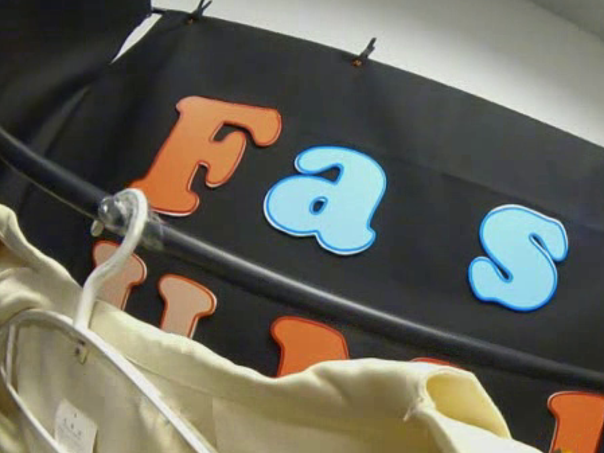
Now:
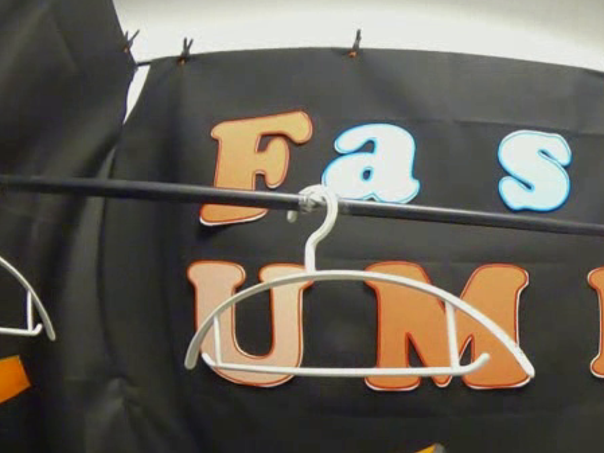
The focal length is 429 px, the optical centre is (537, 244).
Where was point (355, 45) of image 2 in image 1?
[364, 54]
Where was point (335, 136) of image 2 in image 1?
[300, 150]
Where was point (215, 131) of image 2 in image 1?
[182, 103]
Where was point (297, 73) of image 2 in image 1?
[293, 67]
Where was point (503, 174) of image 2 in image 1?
[480, 252]
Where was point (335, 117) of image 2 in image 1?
[309, 128]
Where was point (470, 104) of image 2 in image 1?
[466, 157]
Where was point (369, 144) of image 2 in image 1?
[333, 171]
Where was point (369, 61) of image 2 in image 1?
[372, 76]
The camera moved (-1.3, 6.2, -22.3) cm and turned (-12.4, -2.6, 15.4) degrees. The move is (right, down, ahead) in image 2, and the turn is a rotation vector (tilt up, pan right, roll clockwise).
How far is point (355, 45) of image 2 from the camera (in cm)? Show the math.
Match in image 1: (364, 54)
Lens distortion: too large to triangulate
Depth ≈ 109.3 cm
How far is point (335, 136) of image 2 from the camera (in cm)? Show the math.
Match in image 1: (300, 150)
Lens distortion: too large to triangulate
Depth ≈ 100.3 cm
